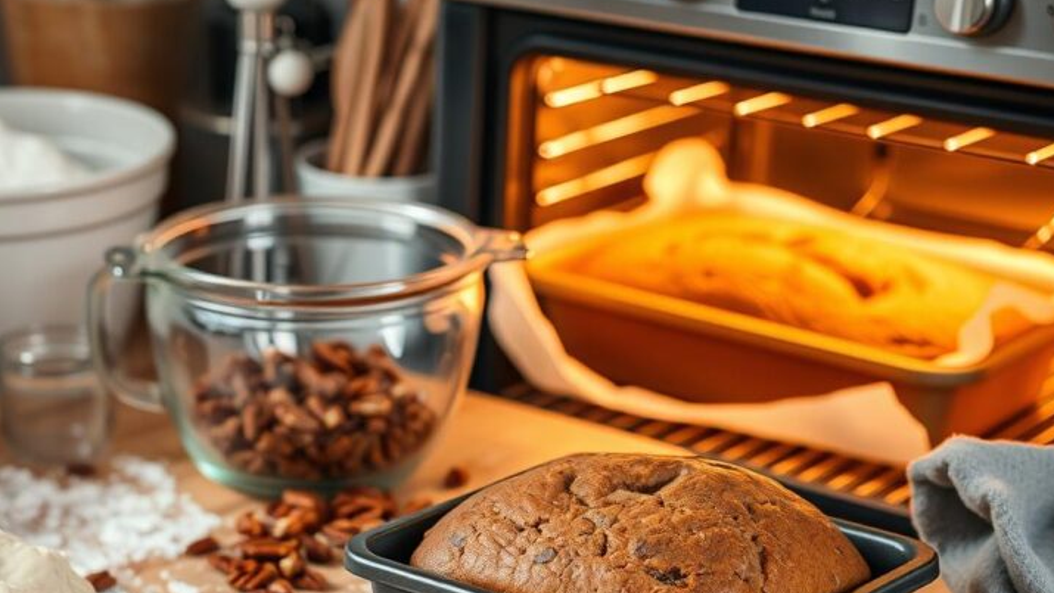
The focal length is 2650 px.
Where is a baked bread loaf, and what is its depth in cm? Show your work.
Location: (647, 549)
Edges: (431, 531), (866, 567)
Size in pixels = sqrt((866 - 431)^2 + (567 - 531)^2) = 436 px
Real size ≈ 19.6 cm
Distance = focal length * real size / size in pixels = 2650 * 19.6 / 436 = 119.1 cm
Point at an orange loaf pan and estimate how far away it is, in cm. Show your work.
Location: (782, 354)
Edges: (552, 317), (1041, 391)
Size in pixels = sqrt((1041 - 552)^2 + (391 - 317)^2) = 495 px
Real size ≈ 27.4 cm
Distance = focal length * real size / size in pixels = 2650 * 27.4 / 495 = 146.7 cm
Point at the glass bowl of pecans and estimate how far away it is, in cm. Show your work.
Location: (298, 334)
Edges: (93, 345), (479, 323)
Size in pixels = sqrt((479 - 93)^2 + (345 - 323)^2) = 387 px
Real size ≈ 21.1 cm
Distance = focal length * real size / size in pixels = 2650 * 21.1 / 387 = 144.5 cm
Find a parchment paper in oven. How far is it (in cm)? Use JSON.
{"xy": [787, 416], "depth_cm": 146.7}
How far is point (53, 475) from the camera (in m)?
1.485
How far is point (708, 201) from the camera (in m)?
1.539
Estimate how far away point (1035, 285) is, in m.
1.389
